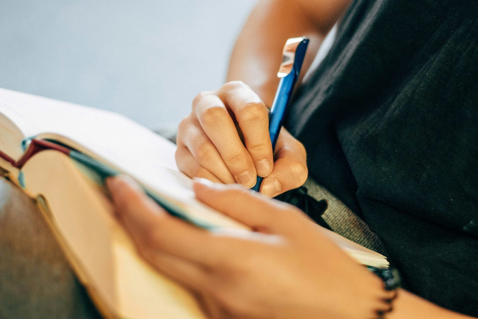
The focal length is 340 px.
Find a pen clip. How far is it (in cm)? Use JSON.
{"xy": [292, 56], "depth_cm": 23.4}
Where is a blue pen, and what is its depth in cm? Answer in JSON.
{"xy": [285, 87], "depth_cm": 23.7}
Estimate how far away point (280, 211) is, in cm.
13.6
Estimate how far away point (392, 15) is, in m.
0.24
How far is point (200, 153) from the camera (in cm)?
22.2
